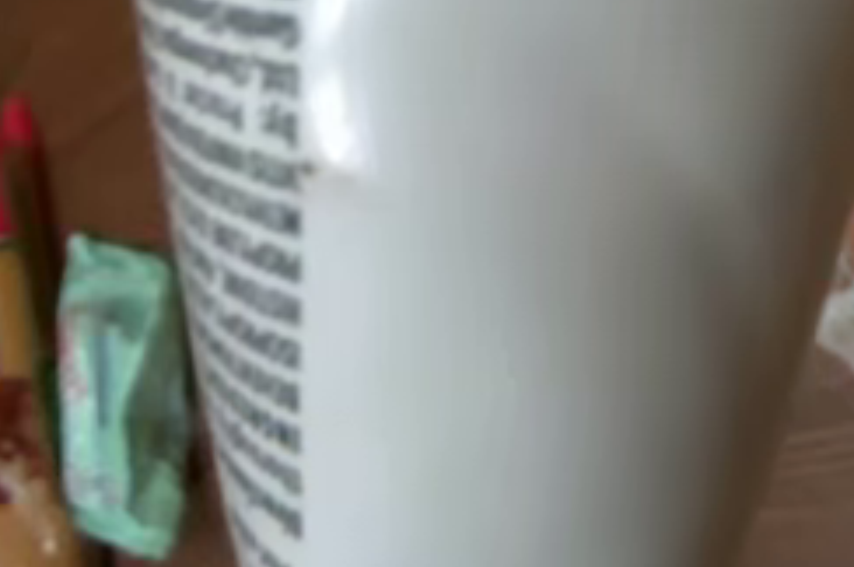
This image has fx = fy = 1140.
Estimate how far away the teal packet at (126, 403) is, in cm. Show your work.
Physical span ~ 12.3 cm
Edges: (126, 250), (126, 547)
Apparent span = 547 - 250 = 297 px
Depth = focal length * physical span / apparent span = 1140 * 12.3 / 297 = 47.2 cm
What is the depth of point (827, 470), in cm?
32.9
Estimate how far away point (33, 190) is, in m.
0.531
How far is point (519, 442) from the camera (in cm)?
5.9
